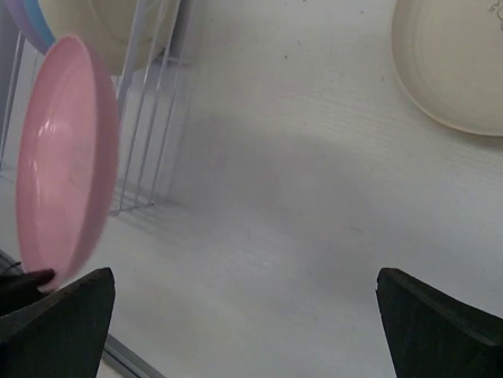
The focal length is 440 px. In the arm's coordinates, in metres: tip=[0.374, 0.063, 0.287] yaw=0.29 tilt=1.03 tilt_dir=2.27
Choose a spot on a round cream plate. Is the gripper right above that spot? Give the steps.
Round cream plate: at (496, 35)
Spot straight below the gripper: (433, 252)
Error right in the image ≈ 0.062 m
Error up in the image ≈ 0.172 m
Image right, in the arm's axes = (cos(yaw), sin(yaw)) = (cos(0.29), sin(0.29)) = (0.958, 0.286)
Image up, in the arm's axes = (-sin(yaw), cos(yaw)) = (-0.286, 0.958)
Move = error right * image right + error up * image up = 0.062 * (0.958, 0.286) + 0.172 * (-0.286, 0.958) = (0.010, 0.183) m
Target = tip + move = (0.374, 0.063) + (0.010, 0.183) = (0.384, 0.246) m
Length of the move = sqrt(0.010^2 + 0.183^2) = 0.183 m
Lined up (within 0.02 m)? 0.183 >= 0.02, so no
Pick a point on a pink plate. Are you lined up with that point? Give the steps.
Pink plate: at (70, 136)
Spot straight below the gripper: (433, 252)
Error right in the image ≈ -0.247 m
Error up in the image ≈ 0.102 m
Image right, in the arm's axes = (cos(yaw), sin(yaw)) = (cos(0.29), sin(0.29)) = (0.958, 0.286)
Image up, in the arm's axes = (-sin(yaw), cos(yaw)) = (-0.286, 0.958)
Move = error right * image right + error up * image up = -0.247 * (0.958, 0.286) + 0.102 * (-0.286, 0.958) = (-0.266, 0.027) m
Target = tip + move = (0.374, 0.063) + (-0.266, 0.027) = (0.108, 0.090) m
Length of the move = sqrt((-0.266)^2 + 0.027^2) = 0.267 m
Lined up (within 0.02 m)? 0.267 >= 0.02, so no
